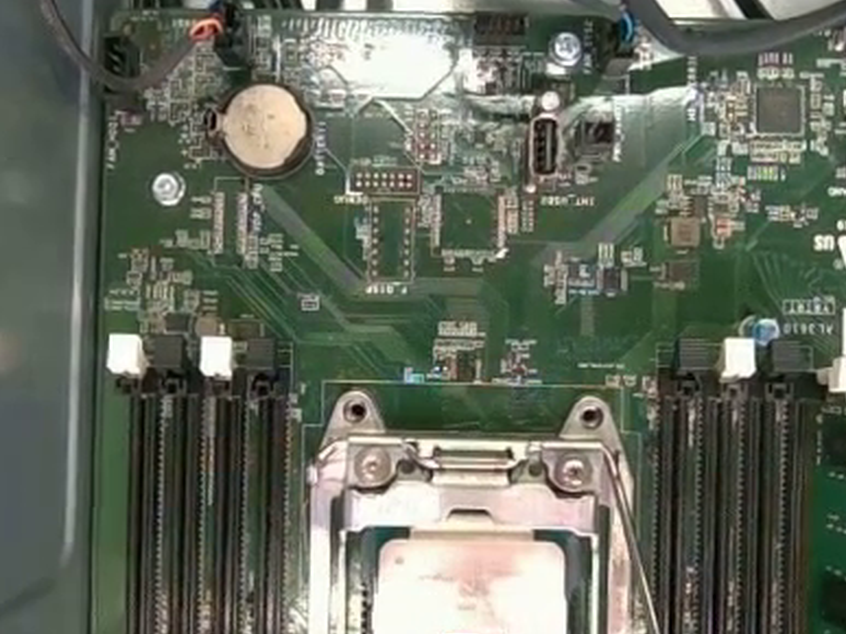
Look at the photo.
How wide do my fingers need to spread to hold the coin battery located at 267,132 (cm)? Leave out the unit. 2.1
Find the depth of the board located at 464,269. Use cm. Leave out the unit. 20.7
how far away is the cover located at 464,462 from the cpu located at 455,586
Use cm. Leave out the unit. 2.8
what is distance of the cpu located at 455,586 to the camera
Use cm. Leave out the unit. 19.7
